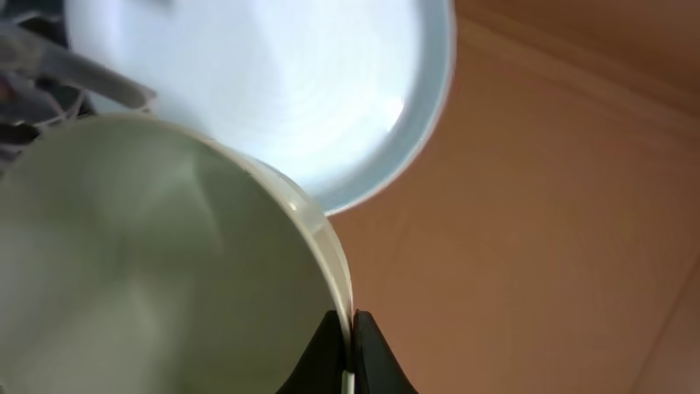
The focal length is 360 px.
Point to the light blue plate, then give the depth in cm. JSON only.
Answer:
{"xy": [273, 89], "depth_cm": 20.4}

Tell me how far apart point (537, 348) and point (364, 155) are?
0.473 m

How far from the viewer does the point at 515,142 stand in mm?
505

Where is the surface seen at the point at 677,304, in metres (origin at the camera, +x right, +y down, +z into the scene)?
(0.479, 0.157, 0.509)

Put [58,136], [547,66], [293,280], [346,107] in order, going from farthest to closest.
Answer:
[547,66], [346,107], [293,280], [58,136]

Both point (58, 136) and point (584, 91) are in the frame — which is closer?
point (58, 136)

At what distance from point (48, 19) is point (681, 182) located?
0.704 metres

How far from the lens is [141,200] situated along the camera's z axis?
5.09 inches

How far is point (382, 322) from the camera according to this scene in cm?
52.0

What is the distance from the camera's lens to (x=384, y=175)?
205mm

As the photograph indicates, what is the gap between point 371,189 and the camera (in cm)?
20.3

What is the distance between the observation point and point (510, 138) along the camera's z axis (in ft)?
1.657

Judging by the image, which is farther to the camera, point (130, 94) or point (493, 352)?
point (493, 352)

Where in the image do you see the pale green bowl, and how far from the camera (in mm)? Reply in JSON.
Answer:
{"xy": [143, 252], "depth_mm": 138}

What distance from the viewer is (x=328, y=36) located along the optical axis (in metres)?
0.206

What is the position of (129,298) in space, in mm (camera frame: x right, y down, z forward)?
(-85, 40, 138)

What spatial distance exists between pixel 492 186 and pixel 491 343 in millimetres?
229

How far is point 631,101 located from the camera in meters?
0.495

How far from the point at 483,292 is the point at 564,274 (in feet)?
0.393
